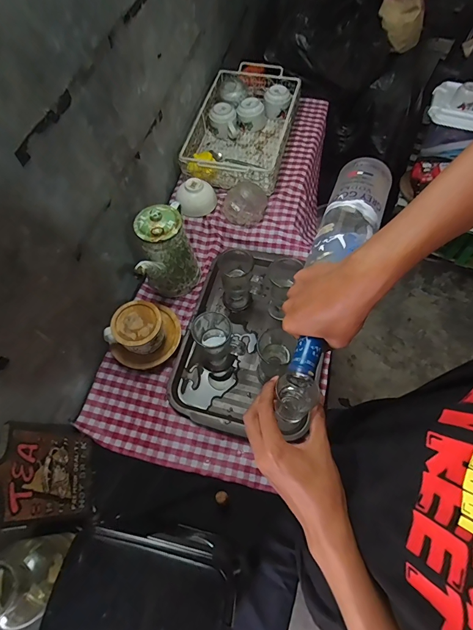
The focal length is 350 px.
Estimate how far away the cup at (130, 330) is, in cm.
73.6
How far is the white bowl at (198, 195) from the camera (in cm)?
90.6
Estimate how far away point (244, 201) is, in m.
0.847
